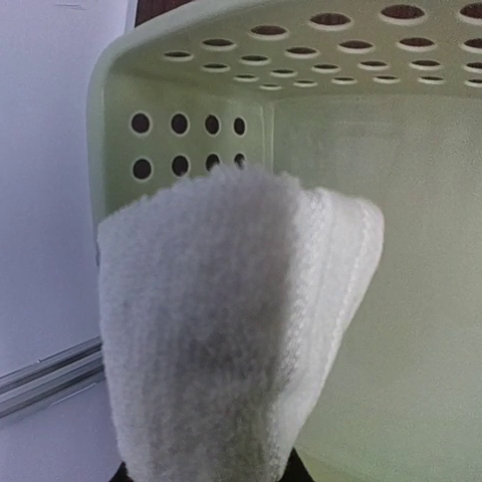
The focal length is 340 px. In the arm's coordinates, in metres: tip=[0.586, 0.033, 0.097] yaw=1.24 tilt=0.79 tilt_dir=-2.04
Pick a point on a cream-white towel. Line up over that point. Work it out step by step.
Cream-white towel: at (210, 332)
Spot straight below the gripper: (332, 328)
Gap right in the picture ~ 0.017 m (measured in the arm's xy plane; from this camera angle, the point appears left of the landing spot)
Gap up in the picture ~ 0.049 m
Picture right, in the arm's axes = (cos(yaw), sin(yaw)) = (cos(1.24), sin(1.24)) = (0.325, 0.946)
Picture up, in the arm's axes = (-sin(yaw), cos(yaw)) = (-0.946, 0.325)
Move = gap right * picture right + gap up * picture up = 0.017 * (0.325, 0.946) + 0.049 * (-0.946, 0.325) = (-0.041, 0.032) m
Goal = tip + move = (0.586, 0.033) + (-0.041, 0.032) = (0.545, 0.065) m
Length of the move = sqrt((-0.041)**2 + 0.032**2) = 0.052 m
Lined up before the move (within 0.02 m)? 0.052 >= 0.02, so no
